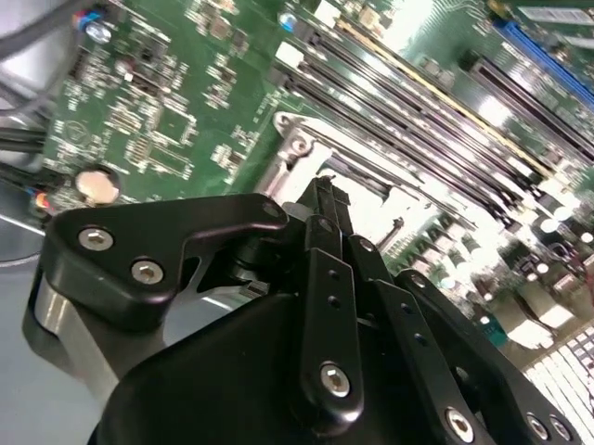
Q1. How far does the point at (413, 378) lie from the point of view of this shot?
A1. 7.4 centimetres

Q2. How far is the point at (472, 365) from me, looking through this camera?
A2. 9.6 centimetres

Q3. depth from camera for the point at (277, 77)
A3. 15.1 centimetres

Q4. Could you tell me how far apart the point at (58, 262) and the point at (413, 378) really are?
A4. 7.3 centimetres

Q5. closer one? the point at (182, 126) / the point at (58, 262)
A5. the point at (58, 262)

